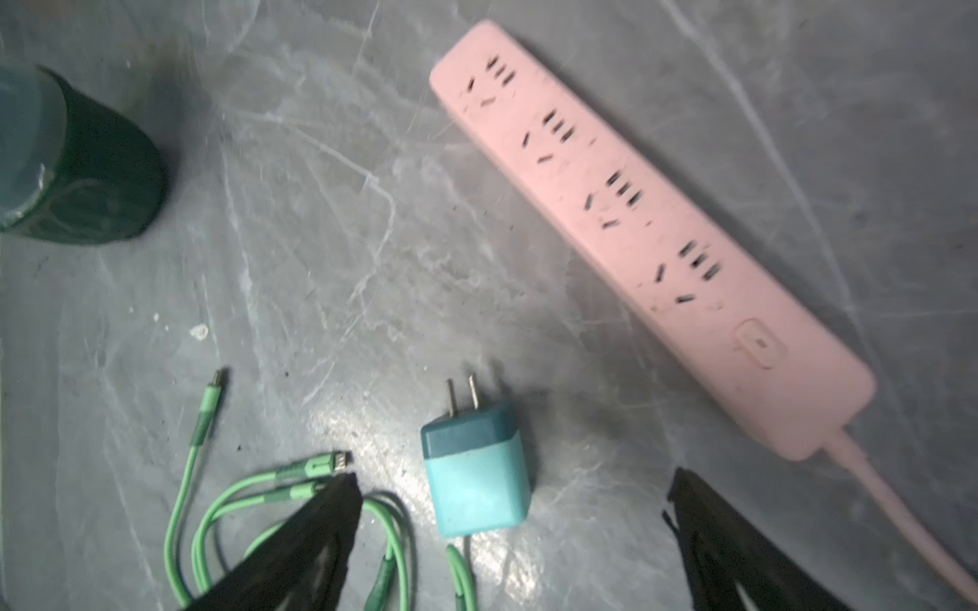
Which of the teal adapter and the pink power strip located at x=769, y=361 has the smaller distance to the fingertips?
=> teal adapter
